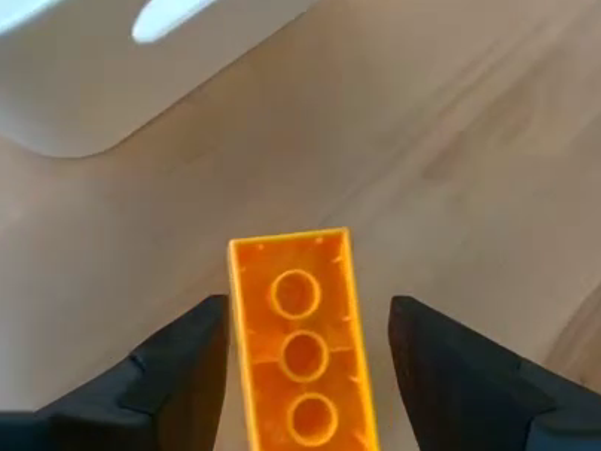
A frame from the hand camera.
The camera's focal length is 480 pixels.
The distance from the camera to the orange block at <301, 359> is 0.111 m.
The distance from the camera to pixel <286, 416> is 0.109 m.
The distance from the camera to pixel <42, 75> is 0.081 m.
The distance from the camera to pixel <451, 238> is 0.161 m.
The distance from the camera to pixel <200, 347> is 0.077 m.
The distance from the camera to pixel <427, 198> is 0.162 m.
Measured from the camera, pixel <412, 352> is 0.093 m away.
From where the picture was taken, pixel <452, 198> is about 0.163 m away.
